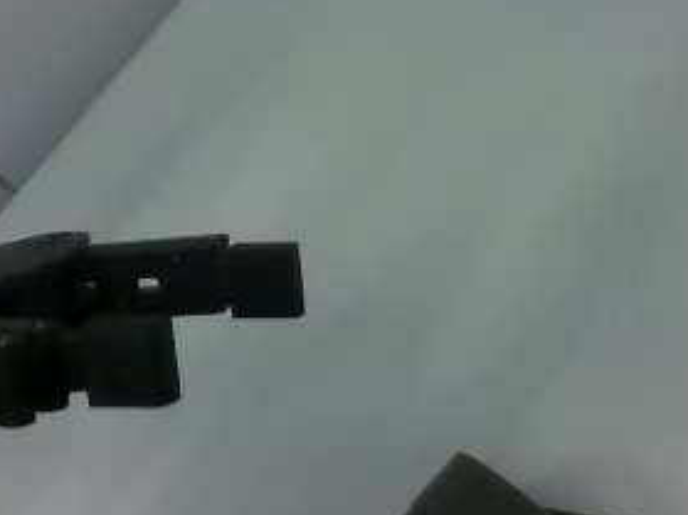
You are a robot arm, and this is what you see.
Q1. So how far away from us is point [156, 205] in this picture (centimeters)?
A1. 68.8cm

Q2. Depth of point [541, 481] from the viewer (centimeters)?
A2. 38.9cm

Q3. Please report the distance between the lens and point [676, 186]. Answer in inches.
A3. 17.1in

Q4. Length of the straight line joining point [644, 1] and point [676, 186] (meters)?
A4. 0.107m

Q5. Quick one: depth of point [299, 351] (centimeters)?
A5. 51.3cm

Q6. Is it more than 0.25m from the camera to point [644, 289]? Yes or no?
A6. yes

